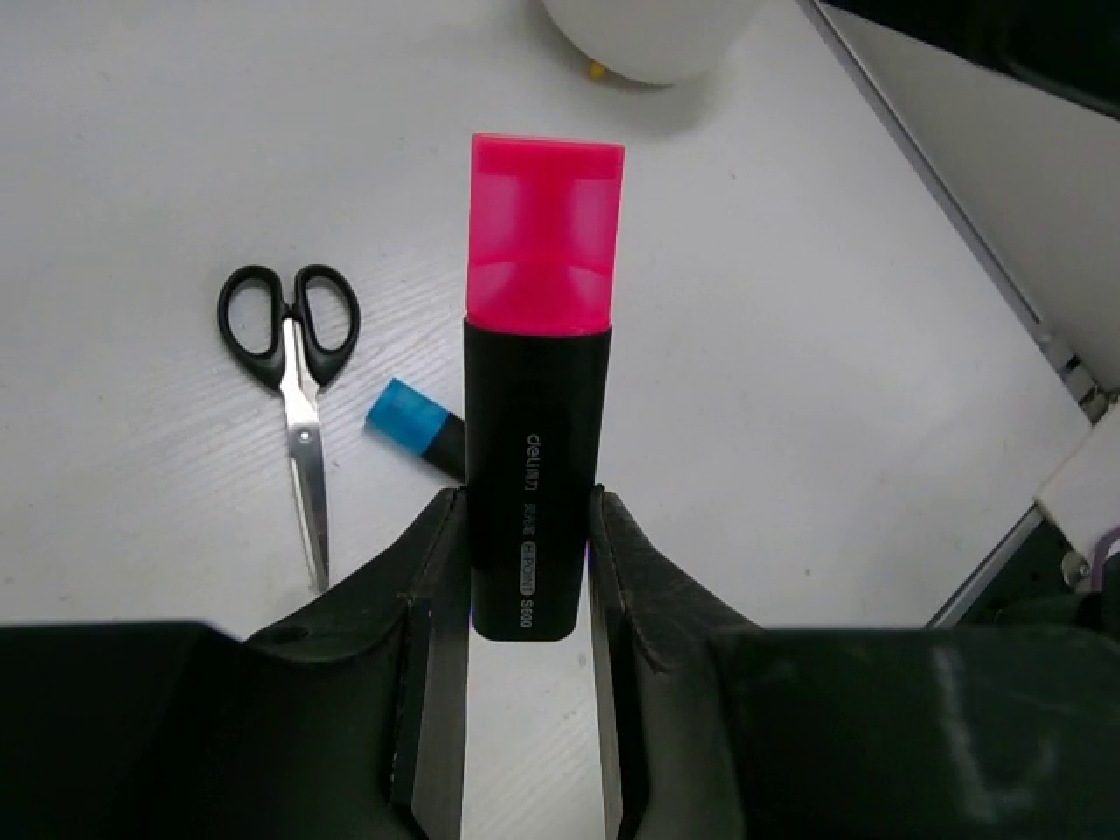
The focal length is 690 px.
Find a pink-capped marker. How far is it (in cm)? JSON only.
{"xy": [546, 196], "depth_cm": 11.3}
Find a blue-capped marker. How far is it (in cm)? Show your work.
Pixel: (413, 420)
Edge pixels: (413, 452), (442, 406)
Size in pixels = √((442 − 413)² + (452 − 406)²) = 54 px
Physical size ≈ 2.6 cm
Depth = focal length × physical size ÷ size in pixels = 690 × 2.6 ÷ 54 = 33.2 cm
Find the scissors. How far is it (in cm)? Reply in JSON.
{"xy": [293, 366], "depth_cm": 32.0}
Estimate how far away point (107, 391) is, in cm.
29.3
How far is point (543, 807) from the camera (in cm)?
30.8
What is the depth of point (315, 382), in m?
0.322
